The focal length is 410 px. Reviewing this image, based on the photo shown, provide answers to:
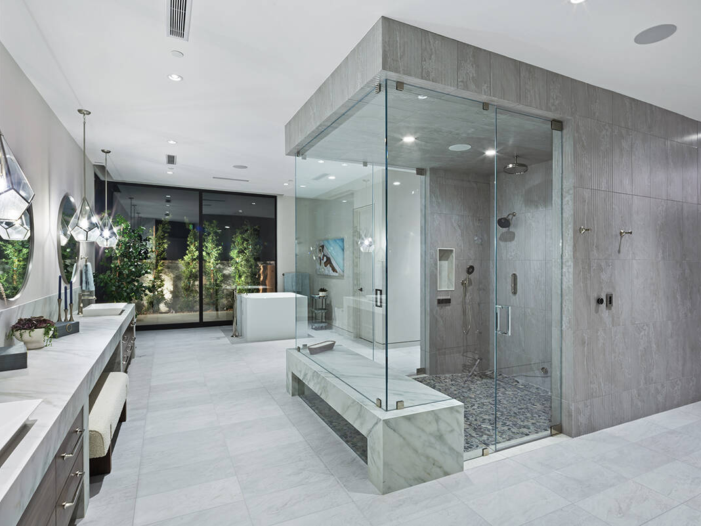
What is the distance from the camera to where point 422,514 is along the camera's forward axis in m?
2.20

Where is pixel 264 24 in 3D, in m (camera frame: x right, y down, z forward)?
(-0.52, -1.42, 2.48)

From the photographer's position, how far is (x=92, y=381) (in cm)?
239

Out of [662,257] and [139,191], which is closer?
[662,257]

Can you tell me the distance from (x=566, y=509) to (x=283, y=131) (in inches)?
160

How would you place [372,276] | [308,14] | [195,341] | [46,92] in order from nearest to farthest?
[308,14] < [372,276] < [46,92] < [195,341]

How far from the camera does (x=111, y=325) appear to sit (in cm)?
377

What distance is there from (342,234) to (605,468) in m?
2.39

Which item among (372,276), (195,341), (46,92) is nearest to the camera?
(372,276)

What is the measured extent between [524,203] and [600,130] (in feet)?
3.10

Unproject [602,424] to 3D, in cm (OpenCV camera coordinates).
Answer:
(201, 128, 326)

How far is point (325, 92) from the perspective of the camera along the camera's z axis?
10.5 feet

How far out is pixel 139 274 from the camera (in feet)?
20.8

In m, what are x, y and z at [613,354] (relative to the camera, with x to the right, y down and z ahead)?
(2.12, 0.74, 3.31)

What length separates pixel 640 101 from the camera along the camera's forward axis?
3.50 m

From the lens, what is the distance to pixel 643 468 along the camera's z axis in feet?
8.71

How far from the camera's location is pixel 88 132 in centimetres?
457

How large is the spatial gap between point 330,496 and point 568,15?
304cm

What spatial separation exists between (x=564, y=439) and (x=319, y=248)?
244 centimetres

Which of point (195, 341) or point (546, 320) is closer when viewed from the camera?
point (546, 320)

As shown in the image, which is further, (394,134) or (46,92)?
(46,92)

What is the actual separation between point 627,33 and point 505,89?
73cm

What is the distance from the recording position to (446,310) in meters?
3.34
